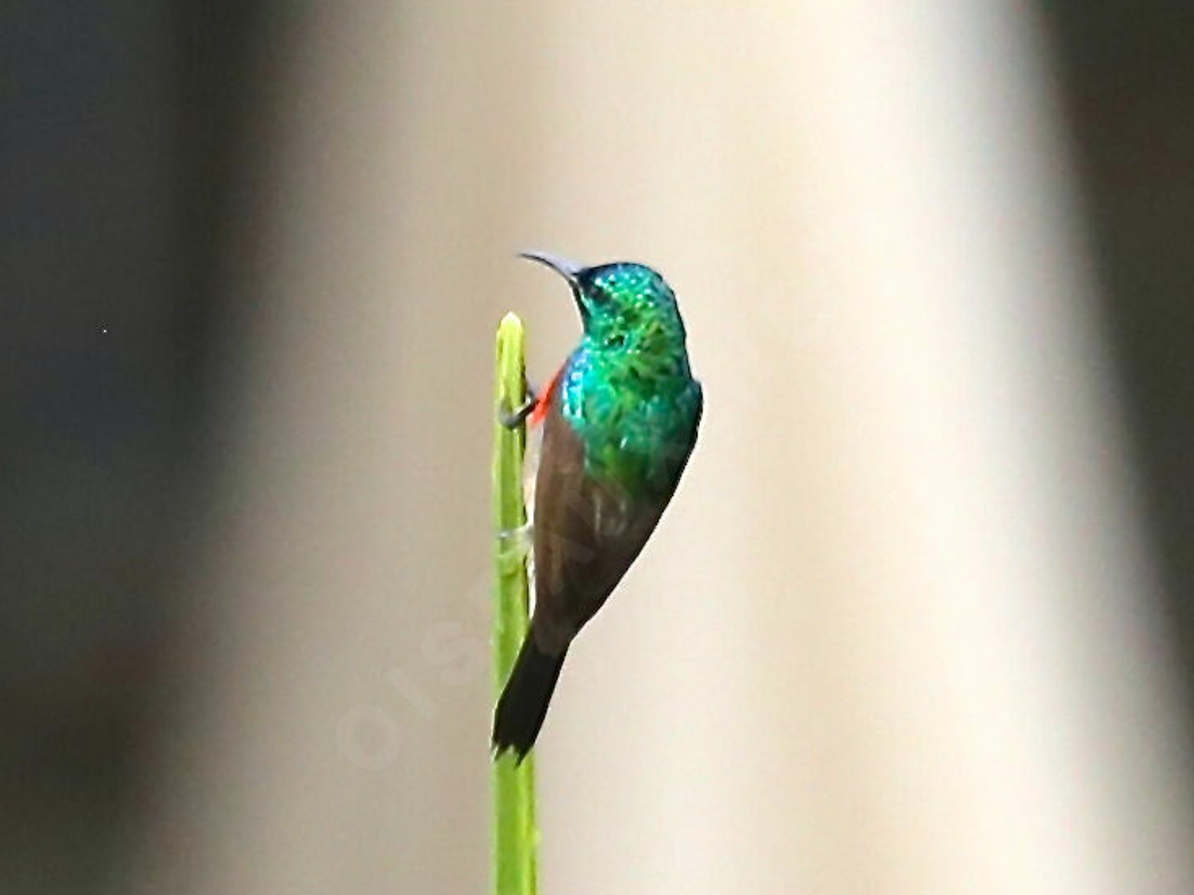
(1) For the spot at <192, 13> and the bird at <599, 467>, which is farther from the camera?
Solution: spot at <192, 13>
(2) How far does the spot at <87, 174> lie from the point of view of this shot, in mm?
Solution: 428
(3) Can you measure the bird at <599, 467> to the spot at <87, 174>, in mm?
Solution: 178
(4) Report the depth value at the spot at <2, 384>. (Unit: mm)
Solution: 429
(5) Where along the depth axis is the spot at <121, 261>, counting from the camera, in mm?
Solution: 436
